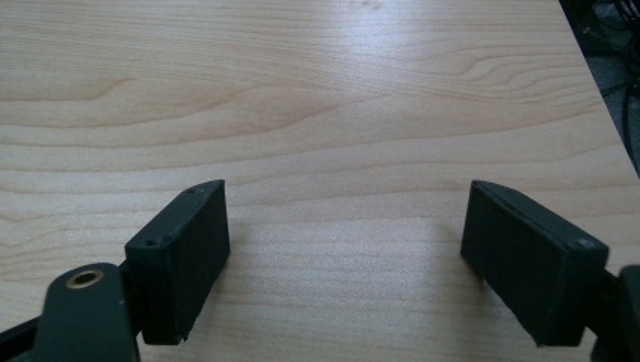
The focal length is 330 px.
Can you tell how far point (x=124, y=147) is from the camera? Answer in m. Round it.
0.13
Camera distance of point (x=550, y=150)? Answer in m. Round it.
0.13
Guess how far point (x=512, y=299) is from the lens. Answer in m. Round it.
0.08
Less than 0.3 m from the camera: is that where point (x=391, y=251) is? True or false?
True
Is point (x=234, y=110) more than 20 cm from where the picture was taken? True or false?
False
